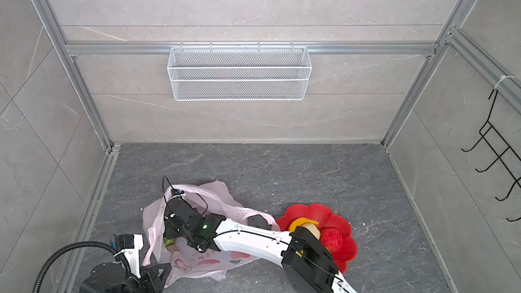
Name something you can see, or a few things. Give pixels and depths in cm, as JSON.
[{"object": "white wire mesh basket", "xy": [278, 76], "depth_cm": 90.6}]
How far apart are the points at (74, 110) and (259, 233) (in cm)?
80.6
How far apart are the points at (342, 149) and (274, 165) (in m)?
0.304
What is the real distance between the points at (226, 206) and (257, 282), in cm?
27.4
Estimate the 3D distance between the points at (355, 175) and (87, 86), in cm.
105.3
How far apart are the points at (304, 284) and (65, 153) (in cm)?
85.3
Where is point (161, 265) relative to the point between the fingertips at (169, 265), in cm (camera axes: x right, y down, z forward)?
-1.1, -1.0, -2.9
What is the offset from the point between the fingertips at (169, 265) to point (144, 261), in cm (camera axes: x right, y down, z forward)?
-4.3, -2.7, -5.1
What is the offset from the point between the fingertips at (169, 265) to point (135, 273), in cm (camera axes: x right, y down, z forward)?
-4.5, -1.8, -10.0
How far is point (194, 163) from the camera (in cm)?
116.3
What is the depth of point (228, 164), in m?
1.160
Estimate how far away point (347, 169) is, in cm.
115.6
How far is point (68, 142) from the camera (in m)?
0.998
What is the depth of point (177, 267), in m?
0.744
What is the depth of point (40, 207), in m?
0.843
